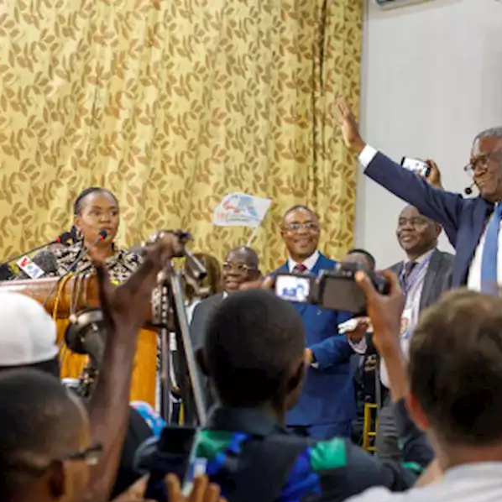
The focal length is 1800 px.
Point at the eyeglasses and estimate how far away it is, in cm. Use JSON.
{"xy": [75, 456], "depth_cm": 292.5}
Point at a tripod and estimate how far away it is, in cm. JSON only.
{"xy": [182, 341], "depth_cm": 383.9}
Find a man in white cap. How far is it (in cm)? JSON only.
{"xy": [26, 346], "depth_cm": 353.3}
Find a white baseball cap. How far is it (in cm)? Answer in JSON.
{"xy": [2, 332], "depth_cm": 351.9}
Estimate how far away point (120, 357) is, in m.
3.44
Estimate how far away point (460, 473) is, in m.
2.77
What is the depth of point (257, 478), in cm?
318.3
